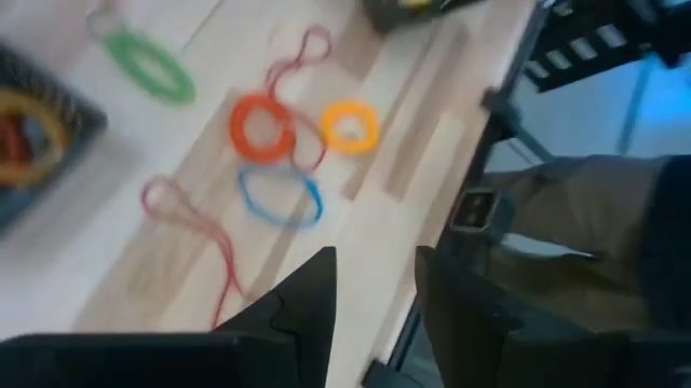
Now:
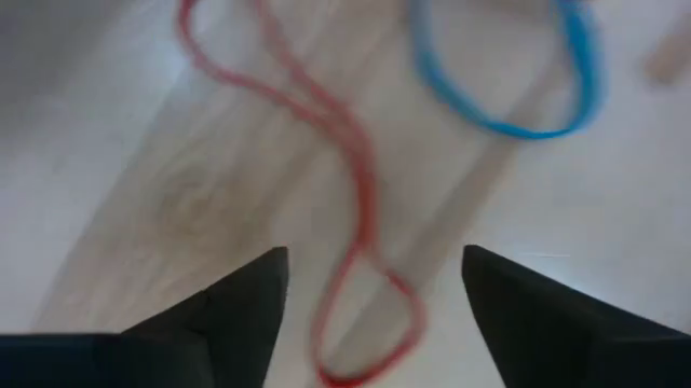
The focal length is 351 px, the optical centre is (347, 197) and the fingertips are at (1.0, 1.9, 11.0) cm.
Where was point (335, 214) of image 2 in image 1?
[216, 271]
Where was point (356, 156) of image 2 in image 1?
[224, 245]
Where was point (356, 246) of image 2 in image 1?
[228, 285]
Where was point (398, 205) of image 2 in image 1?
[246, 263]
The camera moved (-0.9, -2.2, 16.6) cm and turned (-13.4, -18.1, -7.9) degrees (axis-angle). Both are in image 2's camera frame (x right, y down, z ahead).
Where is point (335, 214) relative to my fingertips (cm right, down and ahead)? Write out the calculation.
In image 1: (216, 271)
Lens distortion: small
Without the rotation = (216, 271) rotated by (13.4, 18.1, 7.9) degrees = (331, 176)
Shift in y = 176 - 214 = -38 px
Pixels from centre = 176 - 197 = -21 px
Depth = (focal length * move down - pixels from centre * move ahead) / shift = (351 * (-2.2) - (-21) * 16.6) / (-38) = (-772.2 - (-348.6)) / (-38) = -423.6 / (-38) = 11.1 cm
Right of the camera = (x - centre x) * depth / focal length = (335 - 347) * 11.1 / 351 = -0.4 cm
Down from the camera = (y - centre y) * depth / focal length = (214 - 197) * 11.1 / 351 = 0.5 cm
From the fingertips = (right, down, depth) - fingertips = (-0.4, 0.5, 11.1) - (1.0, 1.9, 11.0) = (-1.4, -1.4, 0.1) cm
Would closing now pinch that exact spot? maybe
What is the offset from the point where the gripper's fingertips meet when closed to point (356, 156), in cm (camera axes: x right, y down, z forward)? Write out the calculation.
In image 1: (224, 245)
Lens distortion: small, but the shift is too small to rely on once the turn is undone
Depth by eye: about 11.5 cm
Right of the camera = (x - centre x) * depth / focal length = (356 - 347) * 11.5 / 351 = 0.3 cm
Down from the camera = (y - centre y) * depth / focal length = (156 - 197) * 11.5 / 351 = -1.3 cm
From the fingertips = (right, down, depth) - fingertips = (0.3, -1.3, 11.5) - (1.0, 1.9, 11.0) = (-0.7, -3.2, 0.5) cm
Would closing now pinch that exact spot? no
